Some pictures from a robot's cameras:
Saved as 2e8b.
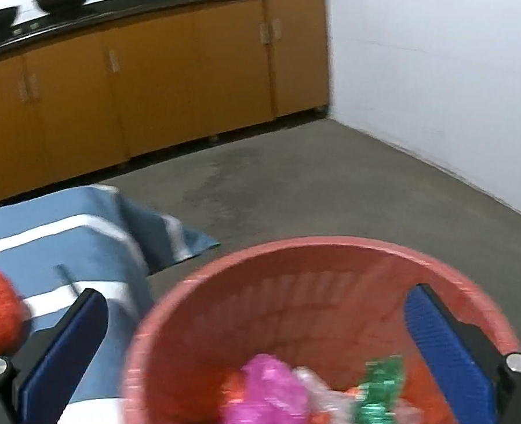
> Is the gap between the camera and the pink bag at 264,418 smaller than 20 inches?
Yep.
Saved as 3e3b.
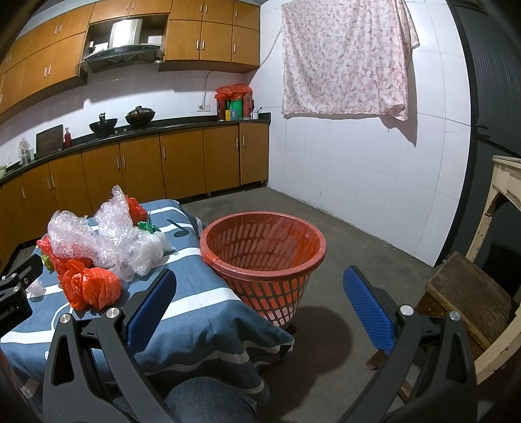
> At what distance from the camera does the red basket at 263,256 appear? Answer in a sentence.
The camera is separated from the red basket at 263,256 by 23.5 inches.
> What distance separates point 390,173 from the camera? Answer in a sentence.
Measured from the camera, point 390,173 is 43.8 inches away.
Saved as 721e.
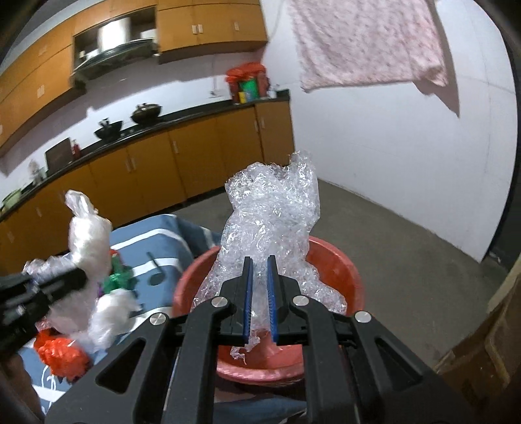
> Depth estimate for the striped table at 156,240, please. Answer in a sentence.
The depth of the striped table at 156,240 is 16.2 inches.
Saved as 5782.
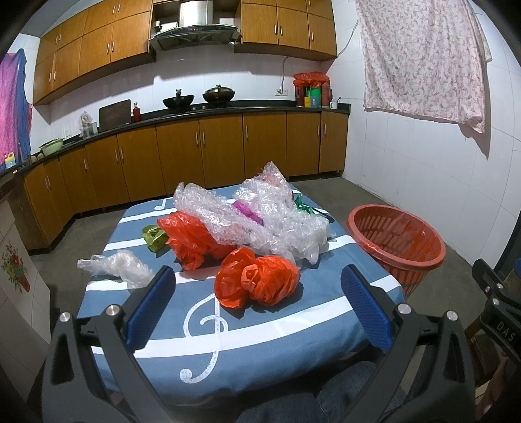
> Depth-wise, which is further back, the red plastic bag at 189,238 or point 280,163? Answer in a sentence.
When the red plastic bag at 189,238 and point 280,163 are compared by camera distance, the farther is point 280,163.
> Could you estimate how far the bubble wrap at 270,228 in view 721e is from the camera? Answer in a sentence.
Along the camera's viewing axis, the bubble wrap at 270,228 in view 721e is 4.9 inches out.
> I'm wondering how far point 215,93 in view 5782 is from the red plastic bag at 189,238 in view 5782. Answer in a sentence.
Going straight from the red plastic bag at 189,238 in view 5782 to point 215,93 in view 5782 covers 66.8 inches.
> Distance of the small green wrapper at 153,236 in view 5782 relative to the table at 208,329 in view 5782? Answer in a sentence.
As the crow flies, the table at 208,329 in view 5782 to the small green wrapper at 153,236 in view 5782 is 9.3 inches.
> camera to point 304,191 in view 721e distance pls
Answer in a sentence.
Point 304,191 in view 721e appears at a camera distance of 6.1 inches.
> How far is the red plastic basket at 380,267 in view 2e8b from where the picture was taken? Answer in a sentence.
The distance between the lens and the red plastic basket at 380,267 in view 2e8b is 12.5 inches.
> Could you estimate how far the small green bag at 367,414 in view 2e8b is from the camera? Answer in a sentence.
By my estimate, the small green bag at 367,414 in view 2e8b is 9.6 inches from the camera.
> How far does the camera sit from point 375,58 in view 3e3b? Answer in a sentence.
Measured from the camera, point 375,58 in view 3e3b is 34.9 inches away.
